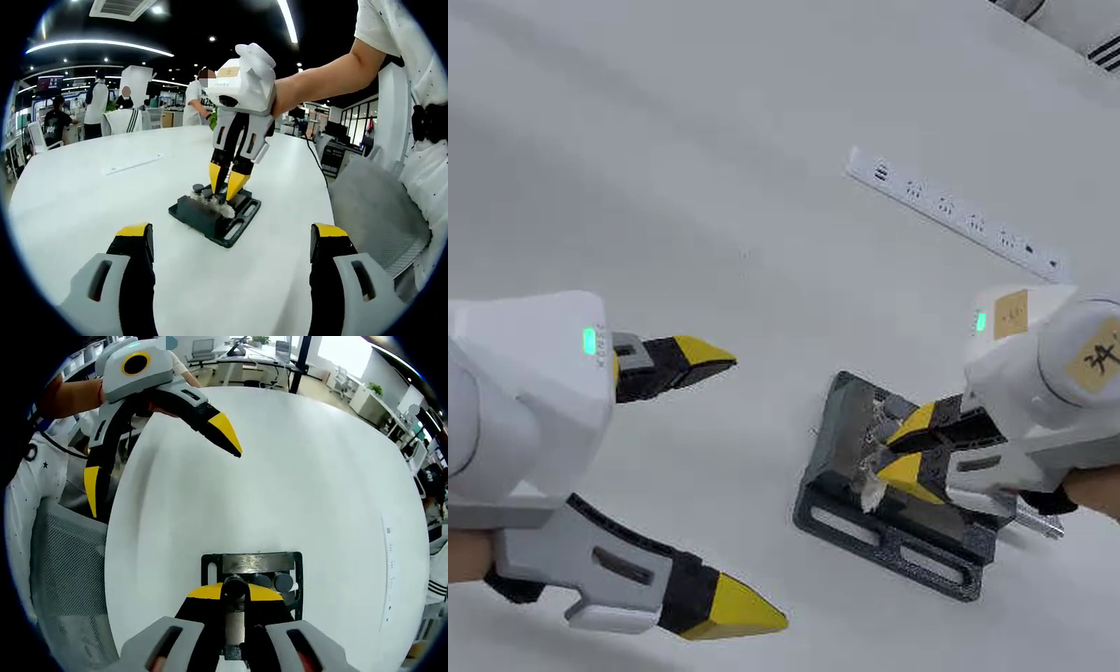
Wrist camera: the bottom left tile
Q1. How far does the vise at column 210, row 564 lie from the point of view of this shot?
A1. 7.4 inches

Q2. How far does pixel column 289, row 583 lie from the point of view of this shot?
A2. 4.9 inches

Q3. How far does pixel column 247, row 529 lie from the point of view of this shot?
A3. 8.2 inches

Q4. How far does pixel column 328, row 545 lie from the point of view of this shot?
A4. 7.9 inches

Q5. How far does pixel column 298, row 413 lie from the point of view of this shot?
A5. 12.5 inches

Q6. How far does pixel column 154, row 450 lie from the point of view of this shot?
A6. 10.2 inches

